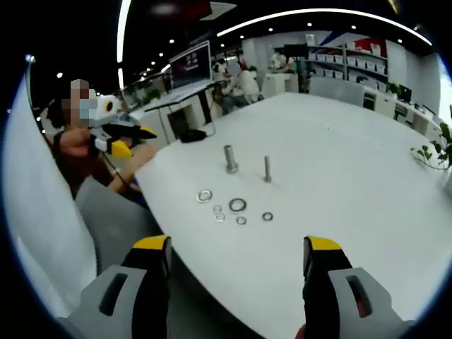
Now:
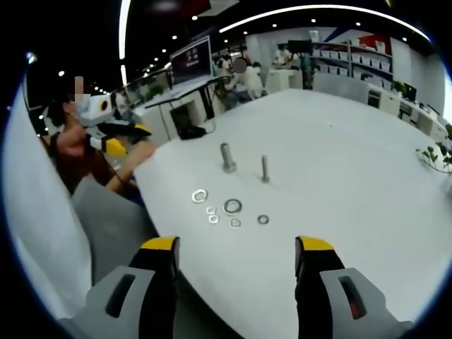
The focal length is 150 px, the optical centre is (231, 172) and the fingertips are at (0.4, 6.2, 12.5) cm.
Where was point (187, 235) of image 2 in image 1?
[193, 234]
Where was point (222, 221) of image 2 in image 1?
[228, 219]
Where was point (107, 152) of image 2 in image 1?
[112, 153]
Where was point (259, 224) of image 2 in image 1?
[264, 221]
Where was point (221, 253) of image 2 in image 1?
[228, 250]
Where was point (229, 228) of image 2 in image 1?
[235, 226]
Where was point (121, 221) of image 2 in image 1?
[125, 222]
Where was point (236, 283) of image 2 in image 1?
[245, 279]
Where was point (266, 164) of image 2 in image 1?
[268, 164]
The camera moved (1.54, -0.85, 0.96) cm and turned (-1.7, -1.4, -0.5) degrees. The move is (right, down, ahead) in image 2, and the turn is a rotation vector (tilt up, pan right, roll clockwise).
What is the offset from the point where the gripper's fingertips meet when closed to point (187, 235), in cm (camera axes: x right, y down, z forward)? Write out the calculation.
In image 1: (193, 234)
Lens distortion: too large to triangulate
Depth ≈ 24.1 cm
Right of the camera ≈ -7.9 cm
Down from the camera ≈ 11.2 cm
Offset = (right, down, depth) − fingertips = (-7.9, 11.2, 24.1) − (0.4, 6.2, 12.5) = (-8.3, 5.0, 11.6) cm
Would the fingertips close on that exact spot? no
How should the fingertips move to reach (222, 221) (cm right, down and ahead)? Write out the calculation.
In image 1: (228, 219)
Lens distortion: small
With the camera's turn undone = (228, 219) rotated by (1.7, 1.4, 0.5) degrees = (231, 214)
Disparity in x = 231 − 222 = 9 px, too small to triangulate
Depth ≈ 25.2 cm
Right of the camera ≈ -1.6 cm
Down from the camera ≈ 8.6 cm
Offset = (right, down, depth) − fingertips = (-1.6, 8.6, 25.2) − (0.4, 6.2, 12.5) = (-2.0, 2.4, 12.7) cm
Would the fingertips close on that exact spot? no
